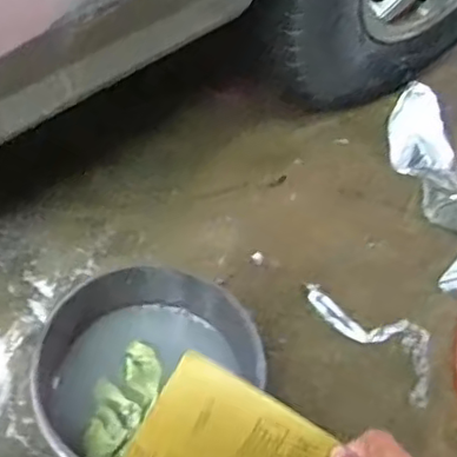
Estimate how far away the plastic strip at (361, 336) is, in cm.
93.0
